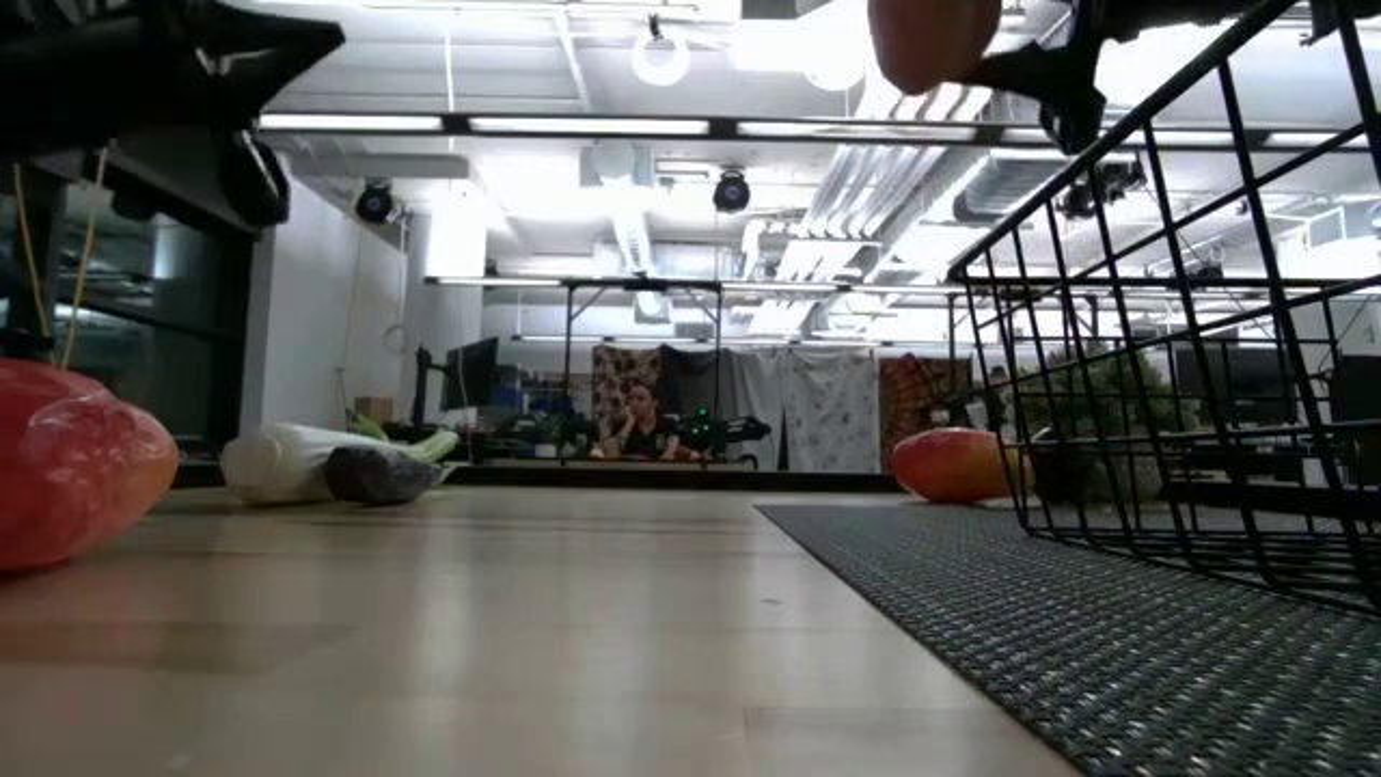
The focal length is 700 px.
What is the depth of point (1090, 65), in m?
0.432
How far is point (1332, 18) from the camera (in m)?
0.385
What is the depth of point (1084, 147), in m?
0.443
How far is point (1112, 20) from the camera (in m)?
0.415
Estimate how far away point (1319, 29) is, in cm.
39.5
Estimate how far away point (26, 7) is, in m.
0.396
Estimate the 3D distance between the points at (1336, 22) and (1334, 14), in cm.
0.5
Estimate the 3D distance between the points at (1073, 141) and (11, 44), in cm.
59.9
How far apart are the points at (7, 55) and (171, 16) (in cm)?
7.9
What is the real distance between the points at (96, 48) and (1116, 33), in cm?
56.0
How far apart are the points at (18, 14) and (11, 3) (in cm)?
0.6
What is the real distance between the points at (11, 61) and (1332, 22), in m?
0.703
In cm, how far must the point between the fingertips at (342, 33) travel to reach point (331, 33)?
0.9
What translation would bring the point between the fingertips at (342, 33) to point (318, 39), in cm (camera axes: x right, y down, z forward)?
-0.9, 0.9, -1.1
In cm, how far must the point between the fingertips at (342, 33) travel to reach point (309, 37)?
2.1
